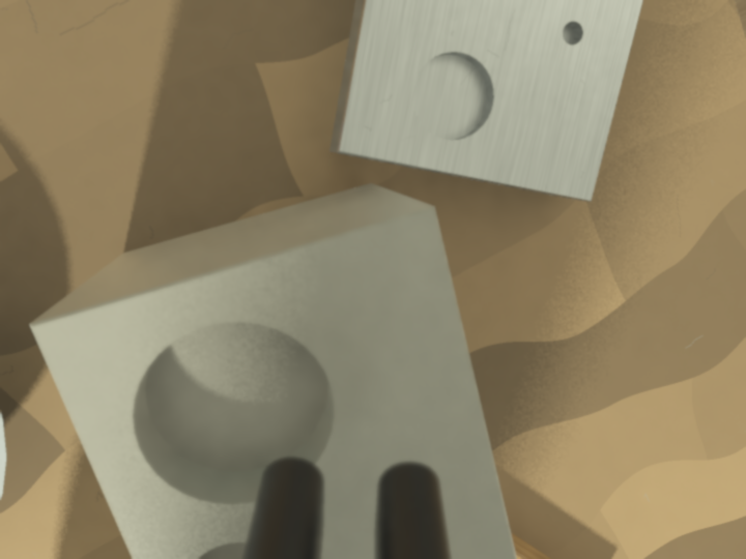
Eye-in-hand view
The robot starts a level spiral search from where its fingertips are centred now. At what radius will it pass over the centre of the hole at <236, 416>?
2.0 cm

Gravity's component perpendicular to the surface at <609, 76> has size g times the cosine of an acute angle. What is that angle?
0 deg

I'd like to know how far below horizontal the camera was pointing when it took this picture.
74 deg

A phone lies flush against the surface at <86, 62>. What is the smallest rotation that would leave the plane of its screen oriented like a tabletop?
0 deg

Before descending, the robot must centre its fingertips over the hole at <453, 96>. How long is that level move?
8.0 cm

